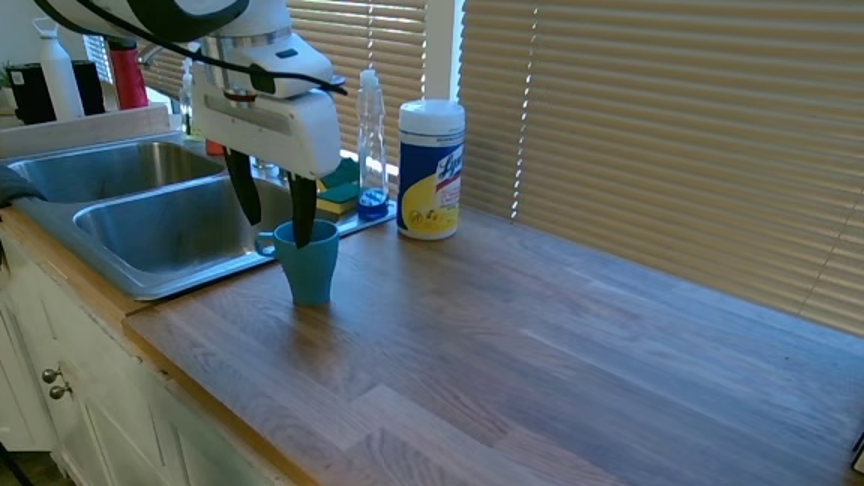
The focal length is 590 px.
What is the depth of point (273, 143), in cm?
57.9
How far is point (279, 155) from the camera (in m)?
0.582
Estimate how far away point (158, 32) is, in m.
0.446
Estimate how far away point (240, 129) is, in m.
0.606
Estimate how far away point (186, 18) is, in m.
0.443
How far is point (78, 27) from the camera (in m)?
0.505
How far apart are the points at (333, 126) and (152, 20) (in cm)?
17.4
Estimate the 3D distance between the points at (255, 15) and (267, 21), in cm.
1.2
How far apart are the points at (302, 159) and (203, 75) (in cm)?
15.3
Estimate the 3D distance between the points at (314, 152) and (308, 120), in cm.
2.8
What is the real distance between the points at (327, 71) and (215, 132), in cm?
17.1
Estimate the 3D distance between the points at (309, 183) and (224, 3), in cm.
18.7
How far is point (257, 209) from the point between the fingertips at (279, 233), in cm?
4.4
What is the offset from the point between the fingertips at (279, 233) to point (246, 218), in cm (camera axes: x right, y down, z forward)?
-4.1, -1.9, 1.2
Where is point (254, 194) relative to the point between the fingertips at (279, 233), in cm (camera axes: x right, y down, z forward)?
-3.0, -4.5, 0.1
